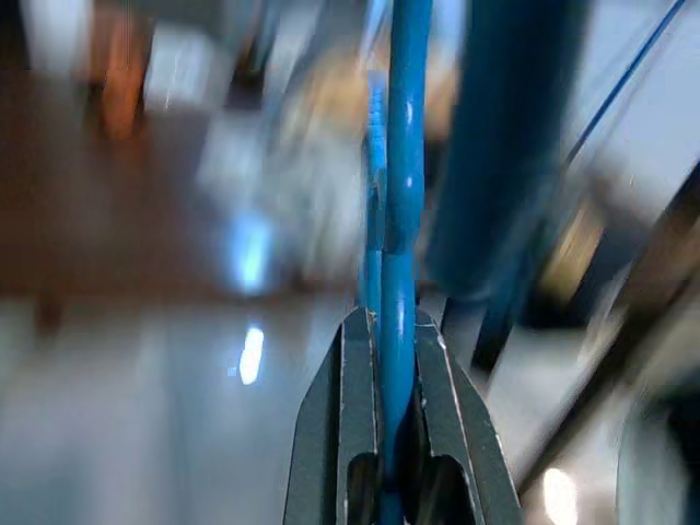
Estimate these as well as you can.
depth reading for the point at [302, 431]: 7.2 cm.
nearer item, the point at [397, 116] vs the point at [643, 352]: The point at [397, 116].
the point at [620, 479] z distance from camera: 59.6 cm.
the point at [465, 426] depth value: 7.1 cm.
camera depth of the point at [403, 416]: 7.6 cm.
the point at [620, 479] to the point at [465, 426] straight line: 68.1 cm.
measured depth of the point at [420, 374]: 7.9 cm.
